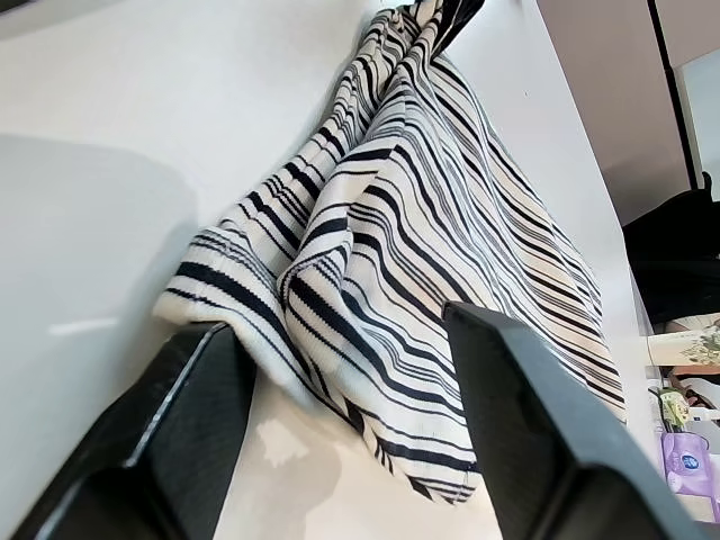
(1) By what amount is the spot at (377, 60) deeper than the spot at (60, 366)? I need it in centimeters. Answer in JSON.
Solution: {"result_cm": 9.3}
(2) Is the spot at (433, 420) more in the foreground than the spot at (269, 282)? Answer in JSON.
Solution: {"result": false}
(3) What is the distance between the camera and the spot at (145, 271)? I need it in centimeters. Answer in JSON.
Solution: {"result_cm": 8.4}
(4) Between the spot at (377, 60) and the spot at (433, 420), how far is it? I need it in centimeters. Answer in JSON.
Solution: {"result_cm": 16.6}
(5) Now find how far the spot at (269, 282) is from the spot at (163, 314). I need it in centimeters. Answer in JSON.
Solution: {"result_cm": 2.6}
